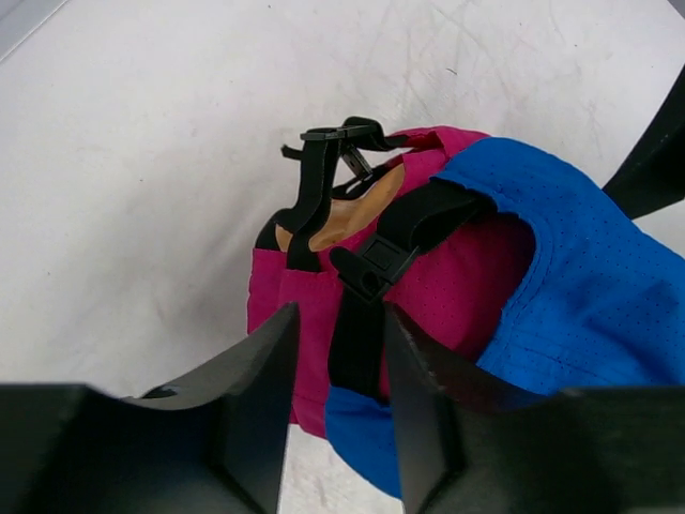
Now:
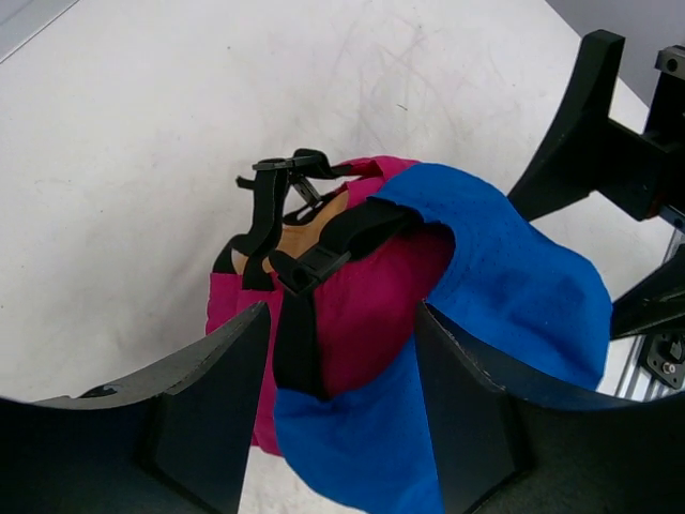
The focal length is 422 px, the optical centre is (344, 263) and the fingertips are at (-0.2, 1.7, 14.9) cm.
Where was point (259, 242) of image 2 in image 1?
[306, 219]
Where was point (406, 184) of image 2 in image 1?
[474, 163]
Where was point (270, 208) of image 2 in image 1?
[318, 182]
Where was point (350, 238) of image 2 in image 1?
[414, 227]
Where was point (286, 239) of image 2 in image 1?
[334, 216]
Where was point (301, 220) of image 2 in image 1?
[349, 193]
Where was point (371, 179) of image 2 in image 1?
[429, 152]
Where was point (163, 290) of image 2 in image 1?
[202, 261]
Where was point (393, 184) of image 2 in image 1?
[459, 162]
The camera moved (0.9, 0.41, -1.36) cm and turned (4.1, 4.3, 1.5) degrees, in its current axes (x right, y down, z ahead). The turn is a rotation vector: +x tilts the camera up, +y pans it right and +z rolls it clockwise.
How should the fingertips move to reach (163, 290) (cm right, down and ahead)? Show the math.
In image 1: (202, 261)
Lens distortion: small
With the camera's turn undone = (202, 261) rotated by (-4.1, -4.3, -1.5) degrees = (166, 296)
Parallax in y = 296 − 290 = 6 px, too small to triangulate
Depth by eye ≈ 35.5 cm
Right of the camera ≈ -15.4 cm
Down from the camera ≈ 2.3 cm
From the fingertips = (right, down, depth) − fingertips = (-15.4, 2.3, 35.5) − (-0.2, 1.7, 14.9) = (-15.2, 0.6, 20.6) cm
Would closing now pinch that exact spot? no
